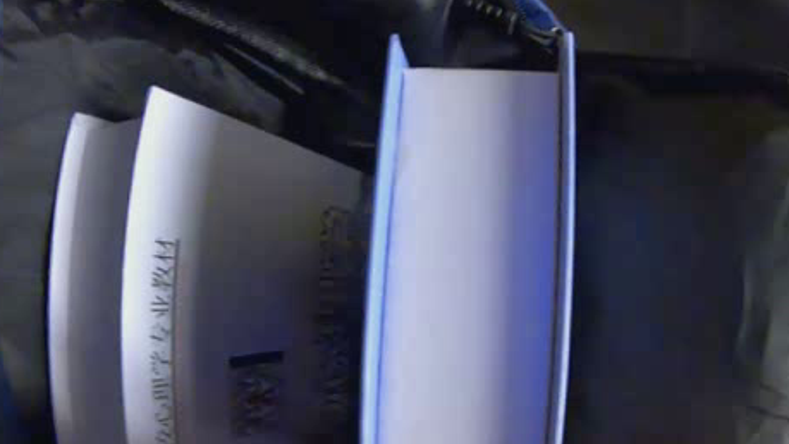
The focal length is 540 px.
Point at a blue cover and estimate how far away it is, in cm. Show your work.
Location: (463, 322)
Edge pixels: (361, 387), (562, 396)
Span in the image = sqrt((562 - 361)^2 + (396 - 387)^2) = 201 px
Actual span ≈ 3.3 cm
Distance = focal length * actual span / span in the image = 540 * 3.3 / 201 = 8.9 cm
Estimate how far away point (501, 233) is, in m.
0.089
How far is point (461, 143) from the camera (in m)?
0.091
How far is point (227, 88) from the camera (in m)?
0.152
